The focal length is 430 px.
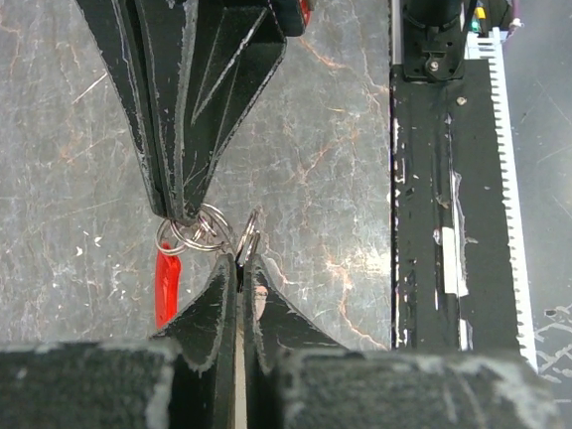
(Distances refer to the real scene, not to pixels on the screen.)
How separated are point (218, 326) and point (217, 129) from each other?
0.091m

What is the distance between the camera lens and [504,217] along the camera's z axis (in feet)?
1.538

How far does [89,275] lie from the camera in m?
0.466

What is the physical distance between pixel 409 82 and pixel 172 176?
45.8cm

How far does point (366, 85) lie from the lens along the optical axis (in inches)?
21.02

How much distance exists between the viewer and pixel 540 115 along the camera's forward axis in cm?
50.8

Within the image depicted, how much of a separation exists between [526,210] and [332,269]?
0.698 feet

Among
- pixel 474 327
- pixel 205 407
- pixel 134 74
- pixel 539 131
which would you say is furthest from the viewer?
pixel 539 131

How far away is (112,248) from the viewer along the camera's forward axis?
476mm

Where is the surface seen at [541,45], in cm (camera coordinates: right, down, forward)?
(30.6, -20.4, 54.0)

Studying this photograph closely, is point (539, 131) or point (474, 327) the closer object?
point (474, 327)

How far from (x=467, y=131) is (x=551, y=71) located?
13.1 centimetres

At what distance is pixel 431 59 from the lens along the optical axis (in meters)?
0.526

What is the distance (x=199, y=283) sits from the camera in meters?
0.459

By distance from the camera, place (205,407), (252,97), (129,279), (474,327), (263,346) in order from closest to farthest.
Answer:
(205,407) → (263,346) → (252,97) → (474,327) → (129,279)

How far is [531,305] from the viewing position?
1.438 feet

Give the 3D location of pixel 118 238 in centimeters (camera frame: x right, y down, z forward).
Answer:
(-19.3, 2.8, 47.9)

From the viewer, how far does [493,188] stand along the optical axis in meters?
0.480

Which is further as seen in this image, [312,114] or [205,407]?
[312,114]

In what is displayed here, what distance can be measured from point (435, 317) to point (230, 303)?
0.385 meters

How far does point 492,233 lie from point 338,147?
18.6 centimetres

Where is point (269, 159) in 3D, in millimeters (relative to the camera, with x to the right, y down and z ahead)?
(-20, -65, 505)

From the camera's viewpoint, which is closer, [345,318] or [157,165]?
[157,165]
